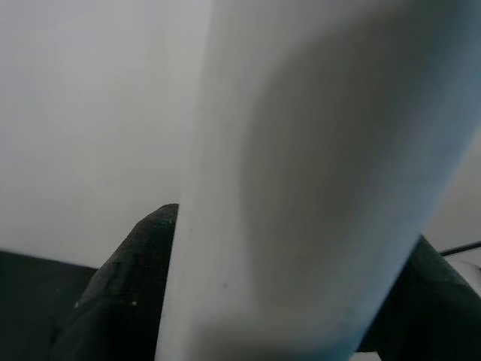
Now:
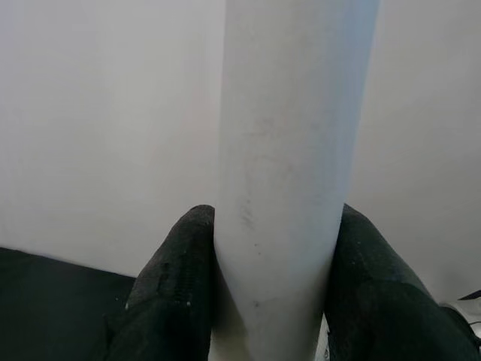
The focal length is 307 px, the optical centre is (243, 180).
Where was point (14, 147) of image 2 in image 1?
out of view
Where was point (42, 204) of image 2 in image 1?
out of view
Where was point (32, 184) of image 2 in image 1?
out of view
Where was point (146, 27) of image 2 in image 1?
out of view
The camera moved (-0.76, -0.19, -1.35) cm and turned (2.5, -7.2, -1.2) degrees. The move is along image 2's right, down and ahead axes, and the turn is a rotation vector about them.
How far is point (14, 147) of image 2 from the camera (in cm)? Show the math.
Same point in image 1: out of view, so can't triangulate
Depth ≈ 40.5 cm
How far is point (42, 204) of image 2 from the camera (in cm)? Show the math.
Same point in image 1: out of view, so can't triangulate
Depth ≈ 43.8 cm
